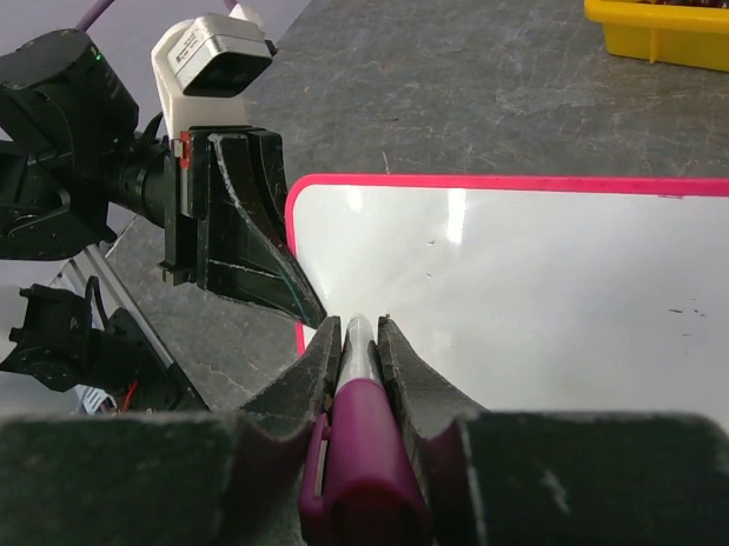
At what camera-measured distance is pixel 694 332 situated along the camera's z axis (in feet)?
0.598

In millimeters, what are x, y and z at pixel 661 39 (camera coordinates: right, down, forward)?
(242, -191, 370)

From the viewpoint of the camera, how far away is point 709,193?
0.171 metres

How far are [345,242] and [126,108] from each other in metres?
0.166

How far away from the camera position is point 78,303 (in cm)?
48.1

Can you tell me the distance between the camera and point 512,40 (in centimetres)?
49.3

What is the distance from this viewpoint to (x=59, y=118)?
263 millimetres

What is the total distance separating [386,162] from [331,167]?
2.98 inches

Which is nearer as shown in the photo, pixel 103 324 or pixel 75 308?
pixel 75 308

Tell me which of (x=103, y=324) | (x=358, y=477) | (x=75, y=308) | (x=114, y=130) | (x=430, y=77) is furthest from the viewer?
(x=103, y=324)

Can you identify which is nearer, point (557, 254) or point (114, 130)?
point (557, 254)

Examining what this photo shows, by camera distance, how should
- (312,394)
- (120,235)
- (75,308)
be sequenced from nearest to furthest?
1. (312,394)
2. (75,308)
3. (120,235)

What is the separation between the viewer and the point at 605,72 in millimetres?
421

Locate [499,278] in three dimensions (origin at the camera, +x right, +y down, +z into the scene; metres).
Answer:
(0.066, 0.003, 0.223)

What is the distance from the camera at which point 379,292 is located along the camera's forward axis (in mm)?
259

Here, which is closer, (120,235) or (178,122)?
(178,122)

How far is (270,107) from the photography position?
663 mm

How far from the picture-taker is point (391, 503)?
6.0cm

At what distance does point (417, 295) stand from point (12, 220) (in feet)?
0.880

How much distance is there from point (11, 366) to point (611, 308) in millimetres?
496

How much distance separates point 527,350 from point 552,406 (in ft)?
0.096

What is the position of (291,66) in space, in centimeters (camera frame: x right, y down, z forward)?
(-10.9, -30.9, 68.5)
